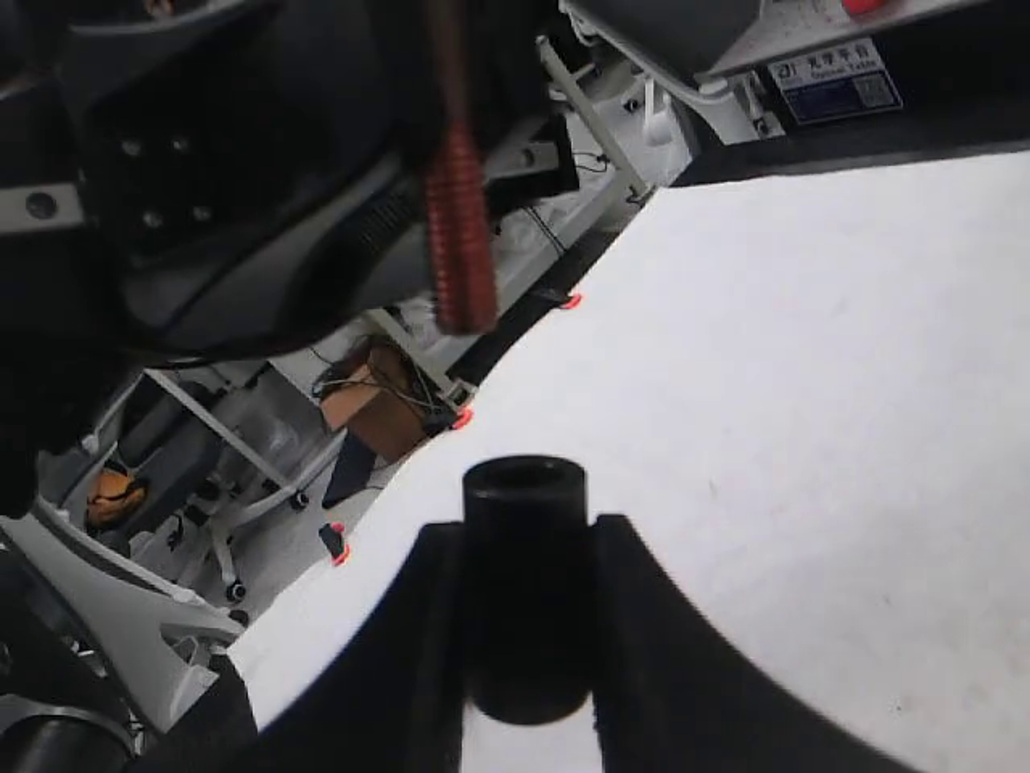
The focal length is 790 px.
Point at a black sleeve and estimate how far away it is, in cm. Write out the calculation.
Pixel: (523, 596)
Endpoints: (525, 456), (534, 724)
Size in the image = sqrt((534 - 525)^2 + (724 - 456)^2) = 268 px
Physical size ≈ 3.7 cm
Depth = focal length * physical size / size in the image = 790 * 3.7 / 268 = 10.9 cm
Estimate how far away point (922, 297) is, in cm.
45.0
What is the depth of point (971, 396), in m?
0.379
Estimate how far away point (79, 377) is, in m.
0.166
